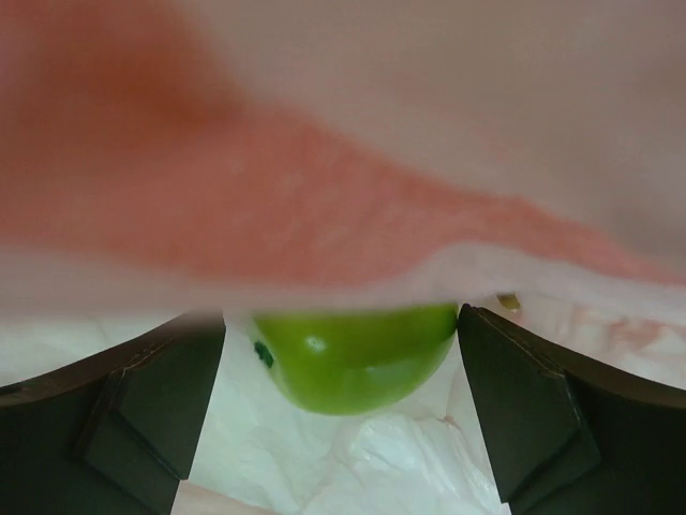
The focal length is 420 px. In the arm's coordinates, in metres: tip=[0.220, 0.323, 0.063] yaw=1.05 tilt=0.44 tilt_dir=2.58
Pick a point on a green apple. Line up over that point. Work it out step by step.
Green apple: at (339, 364)
Where the gripper would land: (332, 309)
Offset right in the picture: about 0.002 m
Offset up in the picture: about -0.003 m
Picture right, in the arm's axes = (cos(yaw), sin(yaw)) = (cos(1.05), sin(1.05)) = (0.498, 0.867)
Picture up, in the arm's axes = (-sin(yaw), cos(yaw)) = (-0.867, 0.498)
Move = offset right * picture right + offset up * picture up = 0.002 * (0.498, 0.867) + (-0.003) * (-0.867, 0.498) = (0.004, 0.000) m
Goal = tip + move = (0.220, 0.323) + (0.004, 0.000) = (0.224, 0.323) m
Distance to move = sqrt(0.004^2 + 0.000^2) = 0.004 m
Already lined up (within 0.02 m)? 0.004 < 0.02, so yes
